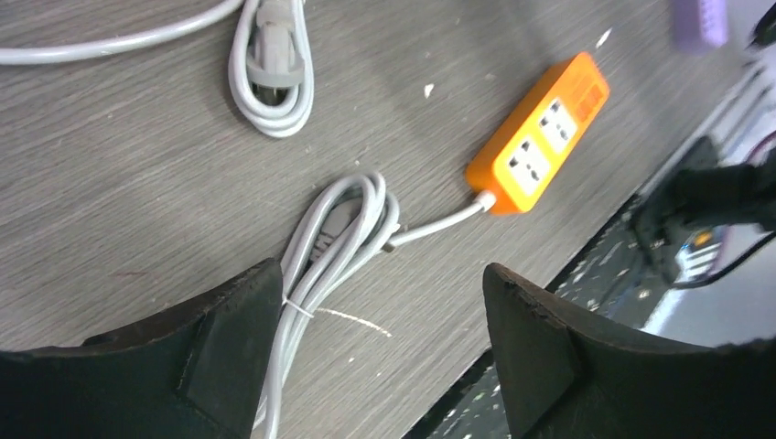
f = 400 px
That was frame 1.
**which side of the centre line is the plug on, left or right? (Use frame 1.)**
right

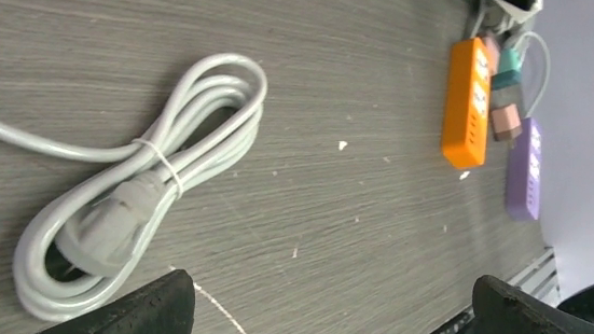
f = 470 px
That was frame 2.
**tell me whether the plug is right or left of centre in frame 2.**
left

